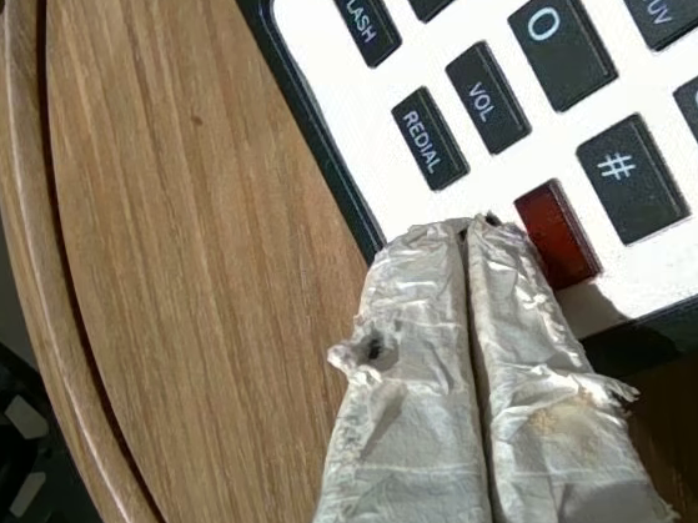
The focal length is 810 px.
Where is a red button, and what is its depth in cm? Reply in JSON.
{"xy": [556, 229], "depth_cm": 11.4}
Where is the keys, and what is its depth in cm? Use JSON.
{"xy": [649, 6], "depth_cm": 9.6}
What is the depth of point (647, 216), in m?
0.10
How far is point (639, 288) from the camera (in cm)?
10.9
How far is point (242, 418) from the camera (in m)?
0.21
